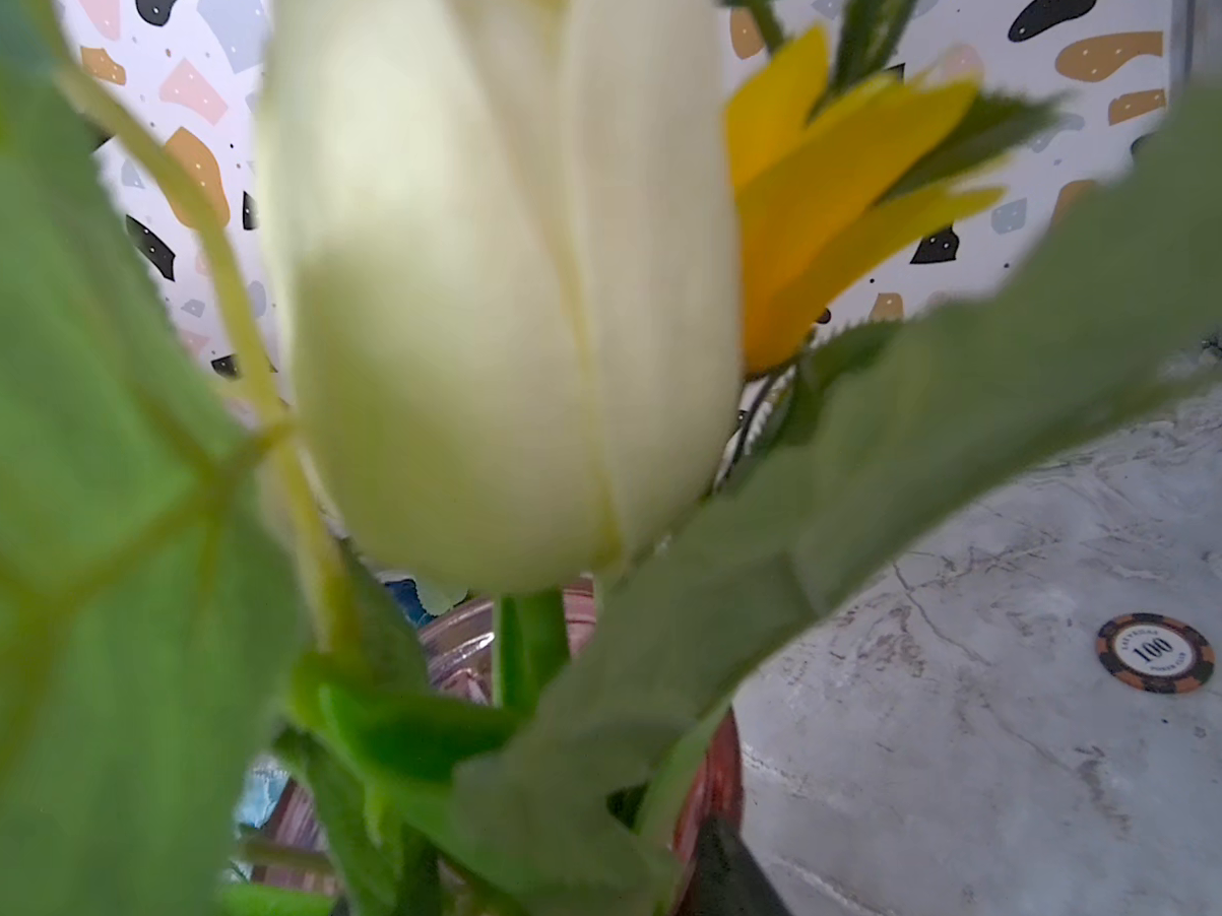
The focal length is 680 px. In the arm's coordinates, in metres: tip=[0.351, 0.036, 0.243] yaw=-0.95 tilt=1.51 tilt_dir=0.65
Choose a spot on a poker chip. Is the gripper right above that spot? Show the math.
Poker chip: at (1156, 652)
Spot straight below the gripper: (562, 854)
Gap right in the image ≈ 0.193 m
Gap up in the image ≈ 0.169 m
Image right, in the arm's axes = (cos(yaw), sin(yaw)) = (cos(-0.95), sin(-0.95)) = (0.582, -0.813)
Image up, in the arm's axes = (-sin(yaw), cos(yaw)) = (0.813, 0.582)
Move = gap right × image right + gap up × image up = 0.193 × (0.582, -0.813) + 0.169 × (0.813, 0.582) = (0.250, -0.059) m
Target = tip + move = (0.351, 0.036) + (0.250, -0.059) = (0.601, -0.023) m
Distance to move = √(0.250² + (-0.059)²) = 0.257 m
Lined up (within 0.02 m)? 0.257 ≥ 0.02, so no
